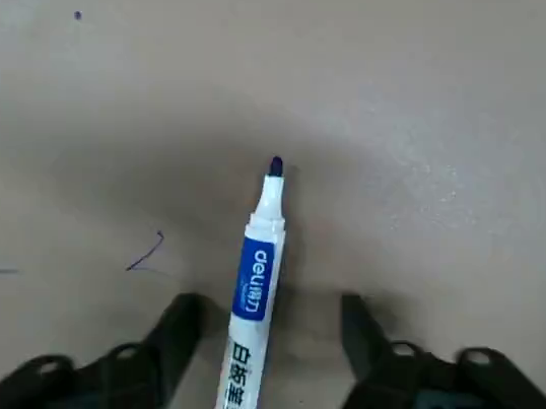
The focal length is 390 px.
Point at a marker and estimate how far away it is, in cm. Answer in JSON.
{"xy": [255, 277], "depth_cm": 13.9}
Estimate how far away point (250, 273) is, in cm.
13.9
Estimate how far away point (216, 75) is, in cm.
15.3
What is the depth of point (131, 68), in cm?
15.4
